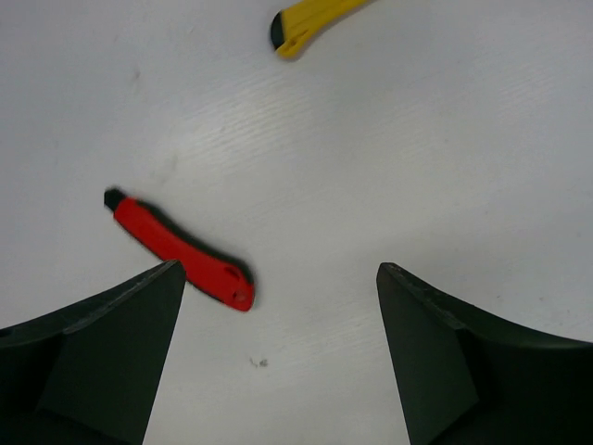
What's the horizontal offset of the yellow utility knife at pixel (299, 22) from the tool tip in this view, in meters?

right by 0.010 m

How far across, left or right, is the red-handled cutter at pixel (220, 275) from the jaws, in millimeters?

left by 53 mm

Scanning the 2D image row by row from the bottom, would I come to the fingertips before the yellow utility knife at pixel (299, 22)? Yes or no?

yes

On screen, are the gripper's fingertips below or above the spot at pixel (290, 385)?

above

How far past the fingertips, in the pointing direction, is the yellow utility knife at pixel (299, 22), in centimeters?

21.6 cm

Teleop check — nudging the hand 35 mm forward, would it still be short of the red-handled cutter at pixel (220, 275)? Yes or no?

yes

